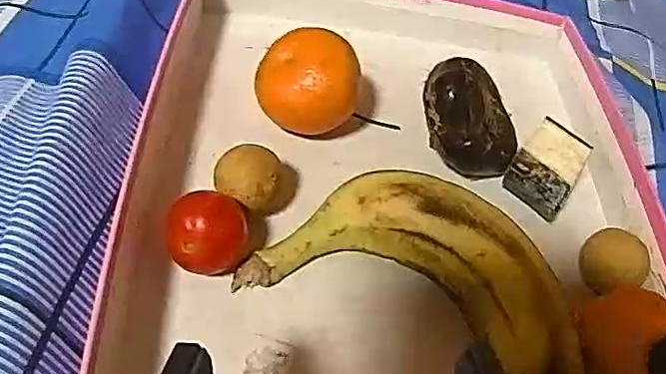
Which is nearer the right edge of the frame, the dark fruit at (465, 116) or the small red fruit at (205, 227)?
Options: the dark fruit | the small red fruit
the dark fruit
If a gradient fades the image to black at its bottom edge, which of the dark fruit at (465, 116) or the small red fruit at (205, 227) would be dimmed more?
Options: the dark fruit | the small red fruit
the small red fruit
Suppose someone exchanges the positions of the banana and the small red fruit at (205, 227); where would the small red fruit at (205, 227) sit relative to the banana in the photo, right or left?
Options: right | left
right
